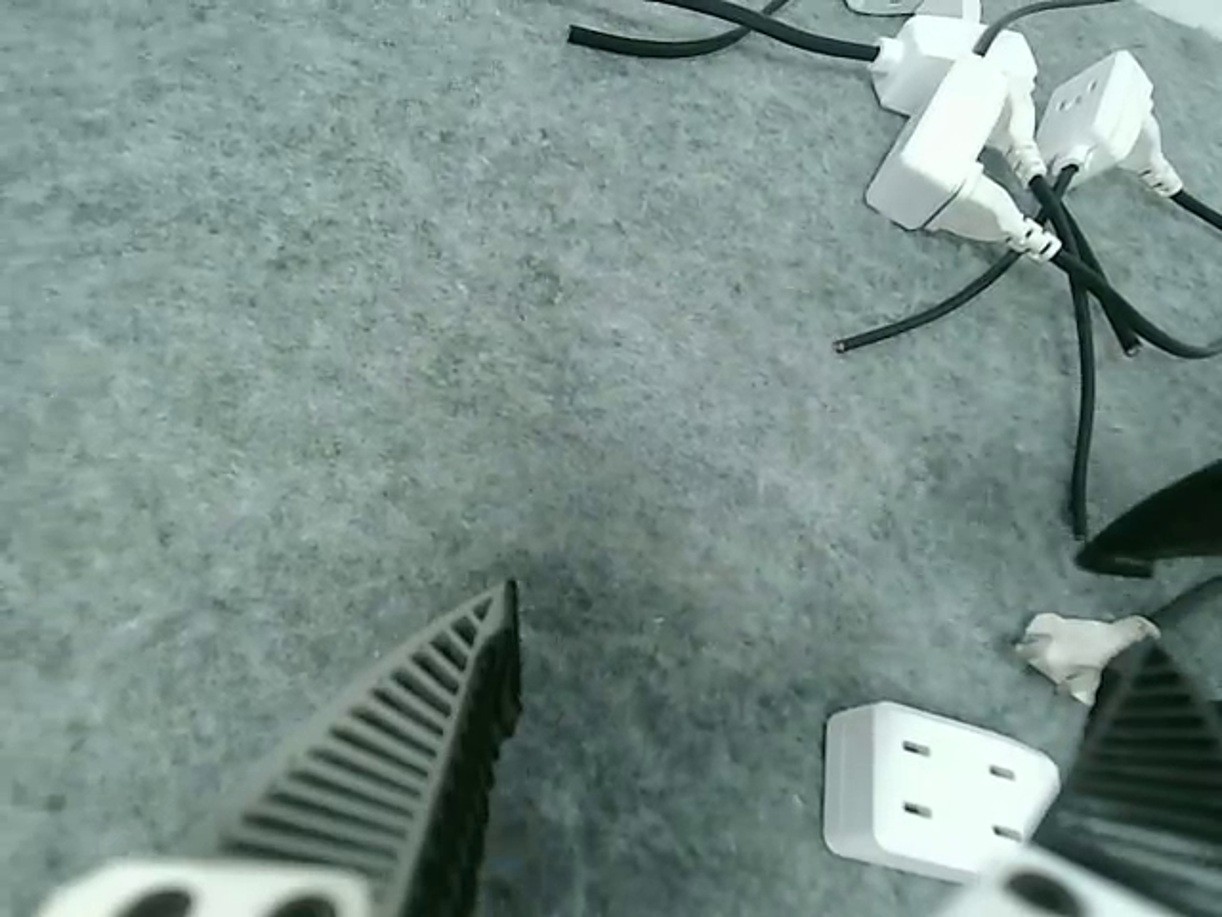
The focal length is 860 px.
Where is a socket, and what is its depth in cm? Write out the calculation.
Location: (936, 788)
Opposite edges: (913, 873), (952, 719)
Size in the image = √((952 - 913)² + (873 - 719)²) = 159 px
Physical size ≈ 3.2 cm
Distance = focal length × physical size / size in the image = 860 × 3.2 / 159 = 17.3 cm
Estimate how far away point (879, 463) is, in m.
0.233
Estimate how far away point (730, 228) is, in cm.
25.3
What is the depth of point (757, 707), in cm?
18.9
